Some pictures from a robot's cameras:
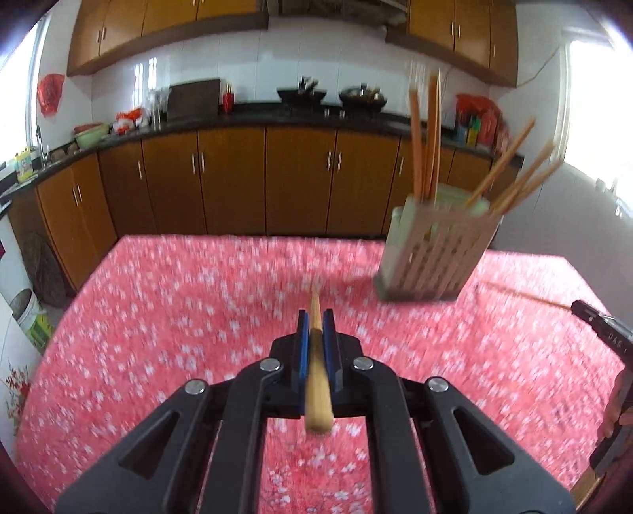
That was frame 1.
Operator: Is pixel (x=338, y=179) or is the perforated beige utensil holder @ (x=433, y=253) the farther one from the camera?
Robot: Pixel (x=338, y=179).
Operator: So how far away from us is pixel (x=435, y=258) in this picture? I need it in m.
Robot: About 0.26 meters.
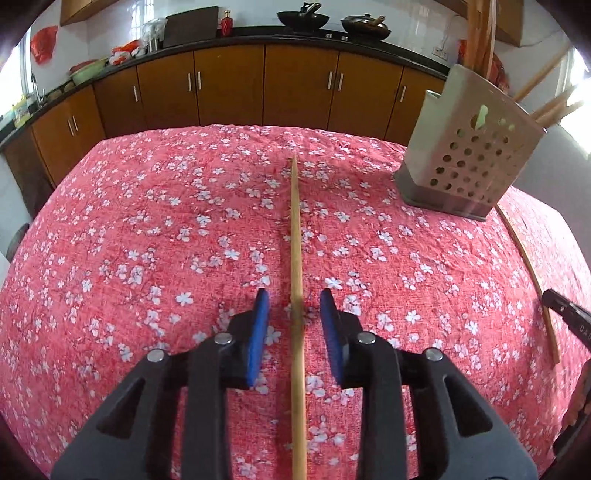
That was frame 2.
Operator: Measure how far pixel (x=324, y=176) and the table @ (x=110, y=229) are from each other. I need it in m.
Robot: About 0.20 meters.
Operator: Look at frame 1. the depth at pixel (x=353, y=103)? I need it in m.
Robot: About 1.28 meters.
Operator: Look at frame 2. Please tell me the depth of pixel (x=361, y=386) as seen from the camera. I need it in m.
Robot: About 0.07 meters.
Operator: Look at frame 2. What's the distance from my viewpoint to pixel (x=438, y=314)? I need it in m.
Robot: About 0.13 meters.
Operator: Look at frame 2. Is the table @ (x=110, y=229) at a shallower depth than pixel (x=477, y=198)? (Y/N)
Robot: Y.
